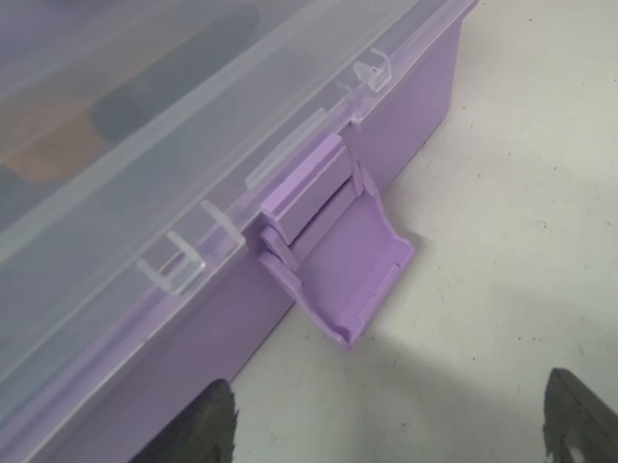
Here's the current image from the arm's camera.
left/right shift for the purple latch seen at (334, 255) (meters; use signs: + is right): -0.011
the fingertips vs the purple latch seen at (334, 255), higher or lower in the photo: lower
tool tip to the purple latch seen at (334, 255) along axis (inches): 2.0
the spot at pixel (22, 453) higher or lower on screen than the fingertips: lower
